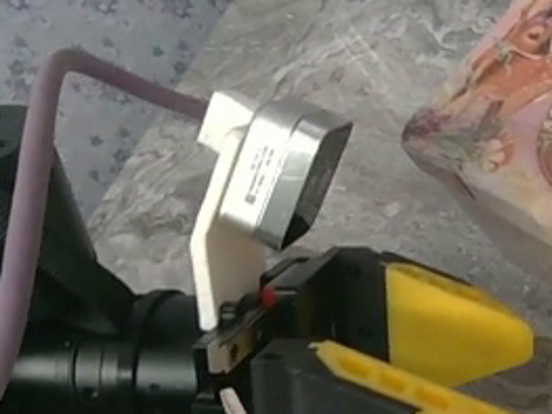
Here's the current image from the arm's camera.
Check which of the point at x=502, y=402 and the point at x=282, y=160 is farther from the camera.
Answer: the point at x=502, y=402
distance from camera to the point at x=76, y=167? I need it in cm.
Answer: 78.7cm
Where along the depth axis is the point at x=487, y=236, counting from the camera? I need it in cm.
Answer: 39.6cm
What is the distance between the camera and the point at x=466, y=255? I need it in cm.
Answer: 40.4cm
If you measured straight from the point at x=282, y=160 to the point at x=466, y=255 with a ruler, what would you get? I need it in cm.
Answer: 20.7cm
Estimate the true distance between the point at x=502, y=402 and the point at x=487, y=236. I need it in cm.
Answer: 9.0cm
Estimate the distance between the camera and the point at x=469, y=354. I need it in cm.
Answer: 27.3cm
Could you estimate how far the point at x=362, y=9 is from the camera? I need it in cm.
Answer: 63.4cm
